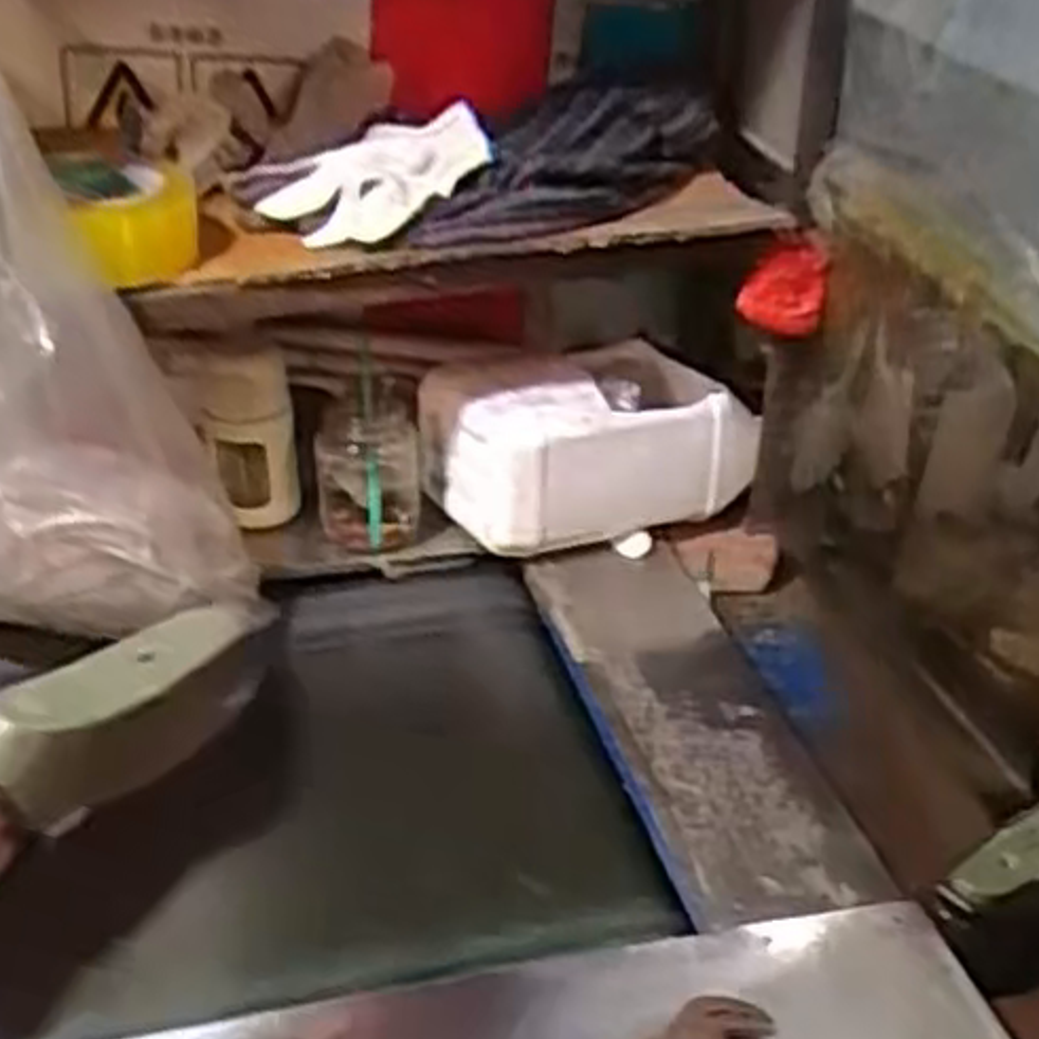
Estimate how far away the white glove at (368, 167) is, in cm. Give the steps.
Edges: (253, 216), (485, 130)
Physical size ≈ 17.4 cm
Apparent size = sqrt((485 - 253)^2 + (216 - 130)^2) = 247 px
Focal length ≈ 1390 px
Distance = focal length * physical size / apparent size = 1390 * 17.4 / 247 = 97.9 cm
